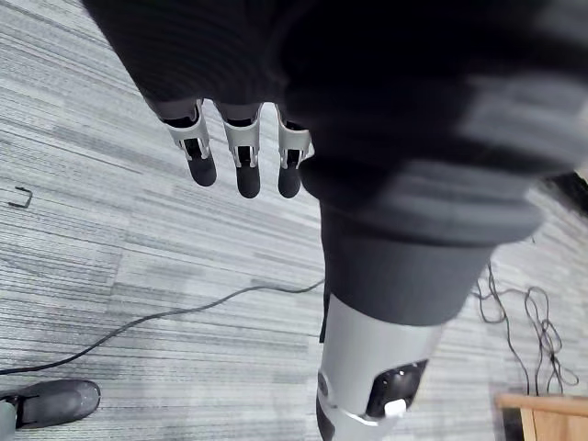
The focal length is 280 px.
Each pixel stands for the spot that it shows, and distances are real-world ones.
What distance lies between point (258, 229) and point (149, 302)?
0.298 m

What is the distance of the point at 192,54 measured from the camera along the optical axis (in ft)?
0.228

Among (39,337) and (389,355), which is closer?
(389,355)

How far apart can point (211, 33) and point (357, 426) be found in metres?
0.099

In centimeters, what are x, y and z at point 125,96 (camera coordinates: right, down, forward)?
(-41.3, -30.9, 65.8)

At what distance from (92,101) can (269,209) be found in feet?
1.528

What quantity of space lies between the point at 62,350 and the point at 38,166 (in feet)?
1.154

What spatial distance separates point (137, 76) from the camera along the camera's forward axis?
81mm

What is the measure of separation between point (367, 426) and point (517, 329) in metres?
1.571

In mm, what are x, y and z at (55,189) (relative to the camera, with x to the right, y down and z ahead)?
(-481, -75, 547)

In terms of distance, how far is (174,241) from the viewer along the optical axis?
2.041ft

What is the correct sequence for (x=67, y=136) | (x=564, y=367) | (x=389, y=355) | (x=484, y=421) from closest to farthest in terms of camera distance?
(x=389, y=355)
(x=67, y=136)
(x=484, y=421)
(x=564, y=367)

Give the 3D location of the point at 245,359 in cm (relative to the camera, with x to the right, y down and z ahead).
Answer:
(-12.3, 29.6, 62.6)

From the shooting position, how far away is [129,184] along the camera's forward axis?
61.1cm

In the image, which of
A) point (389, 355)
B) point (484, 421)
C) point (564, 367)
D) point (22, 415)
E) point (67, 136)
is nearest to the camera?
point (389, 355)

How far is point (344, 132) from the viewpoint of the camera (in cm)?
5.6

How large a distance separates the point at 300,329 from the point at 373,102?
71.7 cm

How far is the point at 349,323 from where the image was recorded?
0.067m

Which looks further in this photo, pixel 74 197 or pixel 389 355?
pixel 74 197

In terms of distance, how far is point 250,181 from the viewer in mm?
185

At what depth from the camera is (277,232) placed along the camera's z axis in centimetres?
75.8

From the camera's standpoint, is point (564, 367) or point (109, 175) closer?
point (109, 175)

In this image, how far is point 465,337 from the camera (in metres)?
1.039
